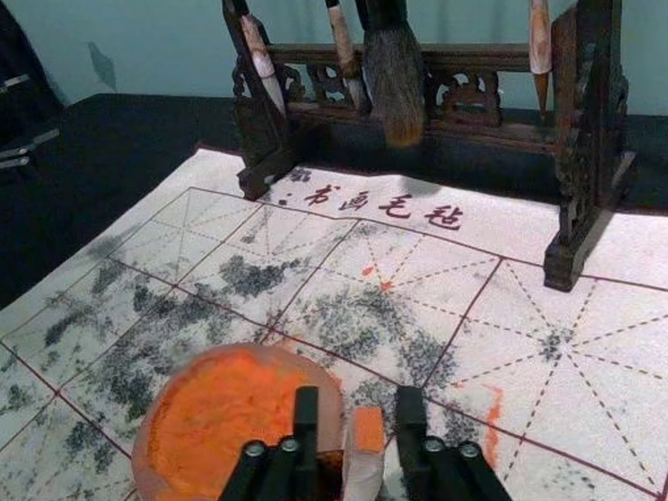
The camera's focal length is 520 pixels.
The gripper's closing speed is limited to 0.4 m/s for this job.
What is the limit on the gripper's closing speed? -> The gripper's closing speed is limited to 0.4 m/s.
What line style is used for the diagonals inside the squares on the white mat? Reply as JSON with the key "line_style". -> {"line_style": "dashed"}
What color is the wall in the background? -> The wall is a pale blue-green color.
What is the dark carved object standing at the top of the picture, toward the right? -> It is a rack with brushes hanging from it.
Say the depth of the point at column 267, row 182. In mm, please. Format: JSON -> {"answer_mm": 430}
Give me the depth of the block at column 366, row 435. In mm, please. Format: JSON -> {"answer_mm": 146}
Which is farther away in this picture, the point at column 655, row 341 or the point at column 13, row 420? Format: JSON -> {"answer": "point at column 13, row 420"}
